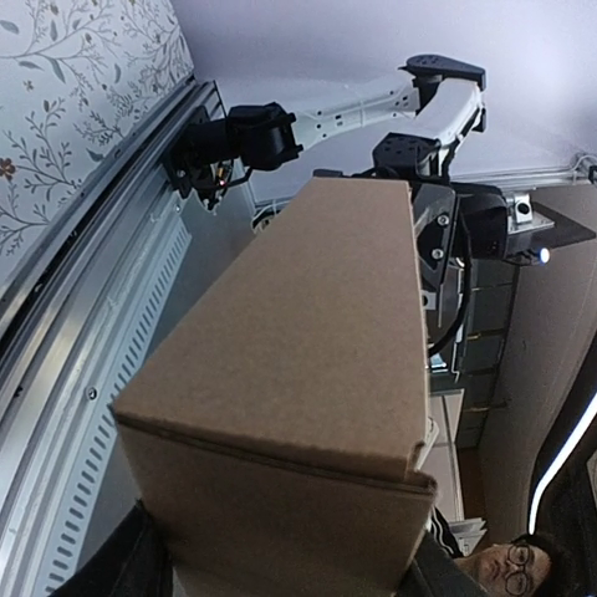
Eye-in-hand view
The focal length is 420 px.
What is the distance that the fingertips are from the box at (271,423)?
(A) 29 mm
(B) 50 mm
(B)

